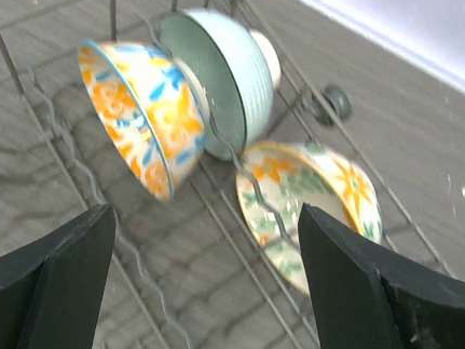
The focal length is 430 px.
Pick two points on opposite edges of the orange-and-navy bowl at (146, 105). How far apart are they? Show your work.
Actual size: about 9.4 cm
Edges: (118, 42), (180, 182)
Apparent size = sqrt((180 - 118)^2 + (182 - 42)^2) = 153 px
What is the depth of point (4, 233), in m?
0.314
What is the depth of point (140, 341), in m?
0.305
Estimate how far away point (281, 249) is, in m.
0.330
